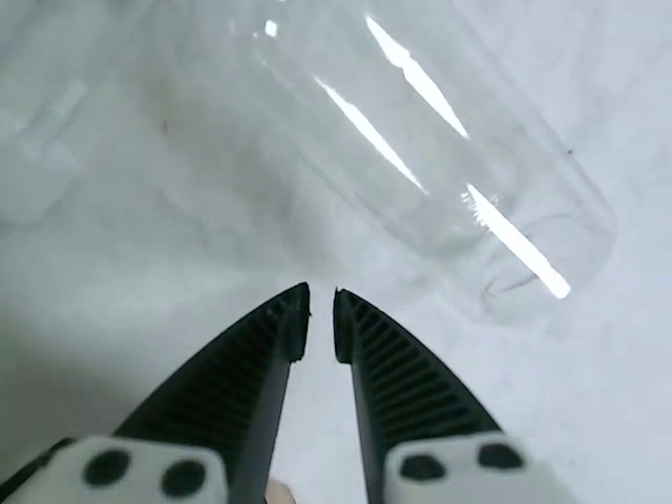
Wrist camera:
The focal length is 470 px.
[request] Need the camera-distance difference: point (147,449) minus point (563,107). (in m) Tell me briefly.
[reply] That's about -0.054 m.
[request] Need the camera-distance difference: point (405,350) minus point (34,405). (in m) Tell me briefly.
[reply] That's about -0.049 m.
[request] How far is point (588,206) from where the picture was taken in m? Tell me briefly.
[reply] Approximately 0.136 m.
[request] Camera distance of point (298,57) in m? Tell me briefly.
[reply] 0.124 m from the camera.
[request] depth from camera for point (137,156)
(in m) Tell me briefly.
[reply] Approximately 0.134 m.
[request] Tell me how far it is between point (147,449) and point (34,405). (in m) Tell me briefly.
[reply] The distance is about 0.109 m.
